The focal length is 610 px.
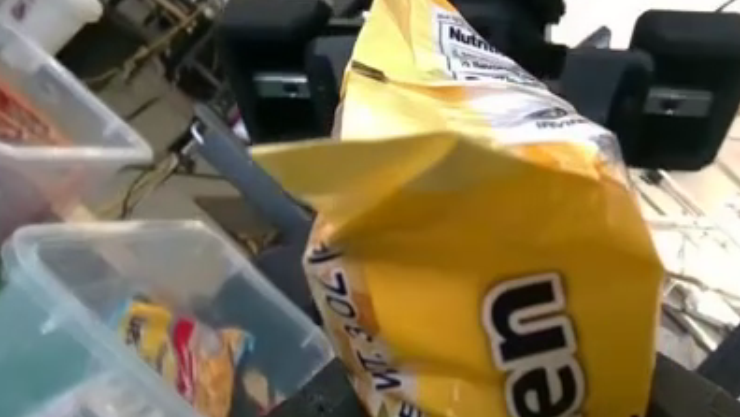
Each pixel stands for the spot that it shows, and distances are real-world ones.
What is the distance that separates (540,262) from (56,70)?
2.067ft

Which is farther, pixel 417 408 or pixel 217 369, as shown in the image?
pixel 217 369

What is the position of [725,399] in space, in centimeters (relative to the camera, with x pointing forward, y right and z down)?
(6.7, 4.3, 2.3)

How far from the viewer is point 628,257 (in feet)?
0.20

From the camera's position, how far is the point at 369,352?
0.07 metres

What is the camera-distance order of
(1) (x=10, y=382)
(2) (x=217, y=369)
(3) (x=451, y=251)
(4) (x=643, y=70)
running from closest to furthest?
1. (3) (x=451, y=251)
2. (4) (x=643, y=70)
3. (1) (x=10, y=382)
4. (2) (x=217, y=369)

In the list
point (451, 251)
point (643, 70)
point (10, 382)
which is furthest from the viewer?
point (10, 382)

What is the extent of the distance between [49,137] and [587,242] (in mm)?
585

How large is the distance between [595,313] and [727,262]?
486.2 cm

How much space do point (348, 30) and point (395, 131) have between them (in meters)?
0.17

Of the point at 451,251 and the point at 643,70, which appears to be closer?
the point at 451,251

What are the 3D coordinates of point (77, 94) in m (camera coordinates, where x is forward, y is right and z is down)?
(0.598, -0.270, -0.105)

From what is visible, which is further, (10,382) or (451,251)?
(10,382)

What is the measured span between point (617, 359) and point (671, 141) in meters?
0.18

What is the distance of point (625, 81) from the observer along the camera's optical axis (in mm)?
195

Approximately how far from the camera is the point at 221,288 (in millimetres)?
550

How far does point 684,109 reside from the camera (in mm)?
207

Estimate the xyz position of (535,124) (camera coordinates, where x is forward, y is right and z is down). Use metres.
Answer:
(0.063, 0.018, -0.009)

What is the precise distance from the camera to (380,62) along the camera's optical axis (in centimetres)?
7.6

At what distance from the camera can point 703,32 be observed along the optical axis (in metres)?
0.20

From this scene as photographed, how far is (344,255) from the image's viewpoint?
64 mm

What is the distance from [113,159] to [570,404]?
0.50 m

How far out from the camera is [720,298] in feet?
13.63
